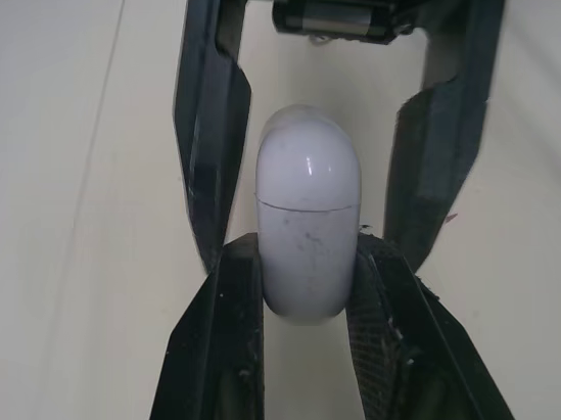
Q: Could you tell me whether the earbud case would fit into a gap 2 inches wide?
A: Yes.
